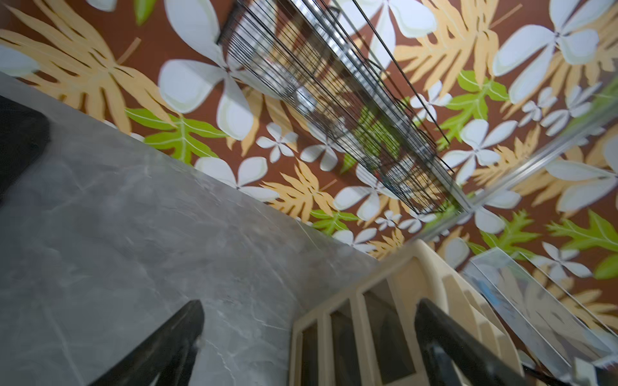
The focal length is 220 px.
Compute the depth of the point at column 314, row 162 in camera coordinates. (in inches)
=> 23.1 inches
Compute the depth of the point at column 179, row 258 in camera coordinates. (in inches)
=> 13.9 inches
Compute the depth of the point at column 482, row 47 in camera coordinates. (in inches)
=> 18.4 inches
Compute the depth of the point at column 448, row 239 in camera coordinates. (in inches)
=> 33.2 inches
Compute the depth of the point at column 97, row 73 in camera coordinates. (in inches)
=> 15.0 inches
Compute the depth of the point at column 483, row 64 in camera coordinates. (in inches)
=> 19.4 inches
